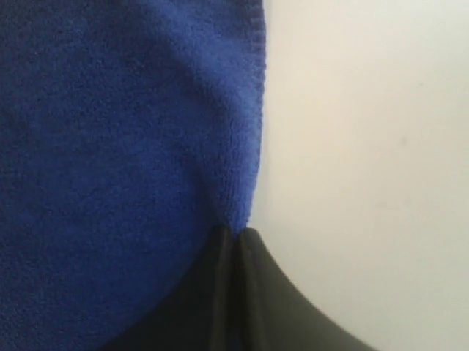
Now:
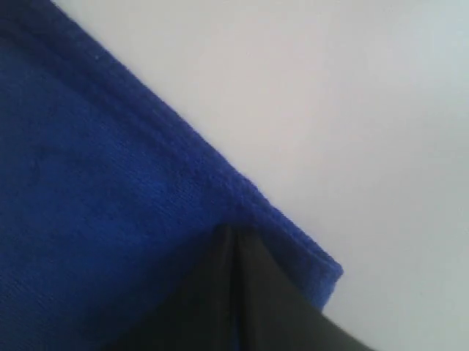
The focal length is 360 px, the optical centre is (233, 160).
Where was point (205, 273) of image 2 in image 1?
on the gripper
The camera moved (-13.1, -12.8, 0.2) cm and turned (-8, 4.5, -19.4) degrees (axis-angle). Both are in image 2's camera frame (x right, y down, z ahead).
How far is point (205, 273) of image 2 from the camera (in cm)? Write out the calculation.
In image 1: it moves with the camera, so can't triangulate
Depth by eye ~ 8.7 cm
